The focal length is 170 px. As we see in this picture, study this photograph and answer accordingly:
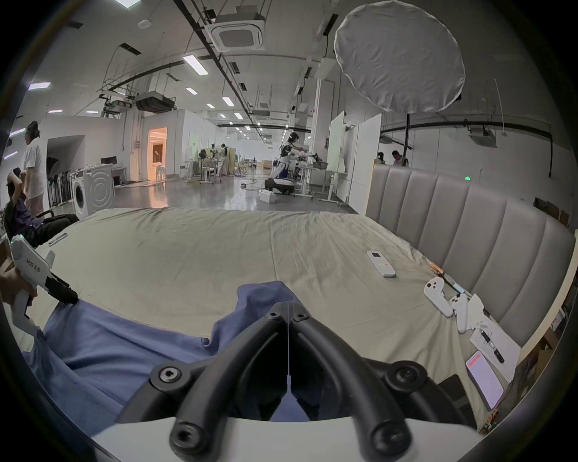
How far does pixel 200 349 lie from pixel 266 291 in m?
0.17

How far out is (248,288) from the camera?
0.34m

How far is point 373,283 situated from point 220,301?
1.259ft

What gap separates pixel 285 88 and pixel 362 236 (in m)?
7.75

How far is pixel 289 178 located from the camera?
438.8 cm

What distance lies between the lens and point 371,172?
3.110ft

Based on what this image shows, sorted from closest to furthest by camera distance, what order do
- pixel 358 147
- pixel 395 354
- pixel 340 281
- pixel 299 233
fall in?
1. pixel 395 354
2. pixel 340 281
3. pixel 299 233
4. pixel 358 147

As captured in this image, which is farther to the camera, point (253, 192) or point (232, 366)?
point (253, 192)

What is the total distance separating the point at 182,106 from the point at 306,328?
8.67m

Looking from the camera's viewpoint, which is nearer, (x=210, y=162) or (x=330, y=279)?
(x=330, y=279)

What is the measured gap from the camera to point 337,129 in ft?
11.71

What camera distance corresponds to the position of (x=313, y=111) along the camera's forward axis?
565.5cm

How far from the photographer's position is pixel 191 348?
0.671 ft

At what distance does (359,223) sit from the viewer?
0.89m

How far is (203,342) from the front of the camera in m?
0.22

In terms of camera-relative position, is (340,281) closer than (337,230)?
Yes

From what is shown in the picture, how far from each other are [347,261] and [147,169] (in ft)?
26.24

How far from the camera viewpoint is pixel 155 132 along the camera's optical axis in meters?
4.85

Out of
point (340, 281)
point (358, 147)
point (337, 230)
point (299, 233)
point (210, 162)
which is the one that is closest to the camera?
point (340, 281)

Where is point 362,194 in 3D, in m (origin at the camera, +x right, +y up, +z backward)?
(1.257, 0.640, -2.730)

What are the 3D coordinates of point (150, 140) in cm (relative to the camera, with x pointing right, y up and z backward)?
(-579.4, 376.9, -488.4)

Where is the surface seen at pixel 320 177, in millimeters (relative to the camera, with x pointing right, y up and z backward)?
(976, 1697, -5175)

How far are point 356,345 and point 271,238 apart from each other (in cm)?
45.2
